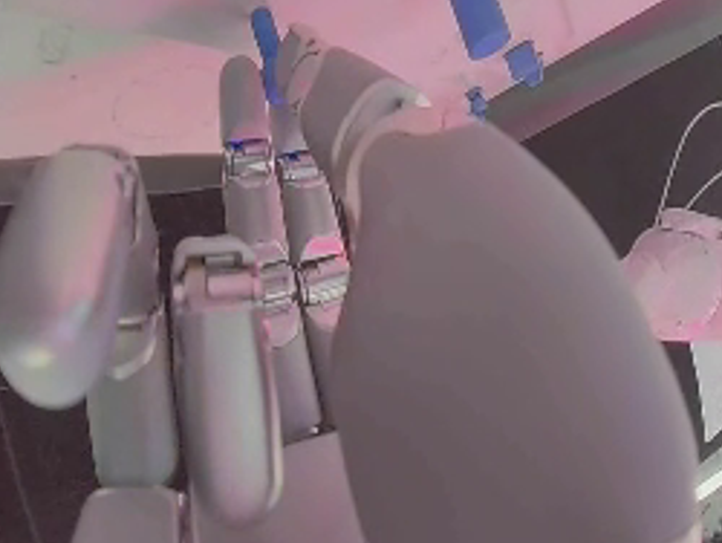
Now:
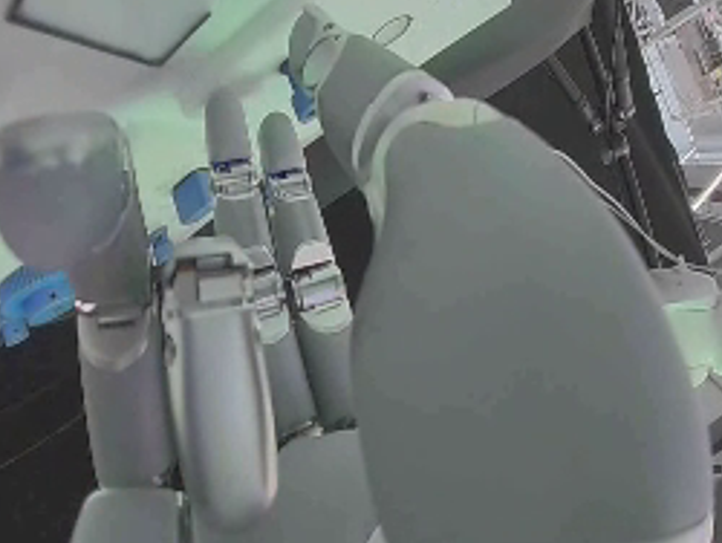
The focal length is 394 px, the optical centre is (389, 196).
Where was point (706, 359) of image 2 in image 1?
out of view
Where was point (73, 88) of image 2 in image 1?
out of view
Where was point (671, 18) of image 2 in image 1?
out of view
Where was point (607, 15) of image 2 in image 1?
out of view
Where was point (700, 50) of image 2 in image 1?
out of view
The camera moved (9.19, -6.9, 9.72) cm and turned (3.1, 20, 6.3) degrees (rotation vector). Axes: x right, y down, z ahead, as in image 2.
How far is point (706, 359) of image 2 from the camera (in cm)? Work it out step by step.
Match in image 1: out of view, so can't triangulate
Estimated depth ≈ 36.5 cm
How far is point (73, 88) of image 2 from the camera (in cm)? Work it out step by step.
Match in image 1: out of view, so can't triangulate
Estimated depth ≈ 8.7 cm
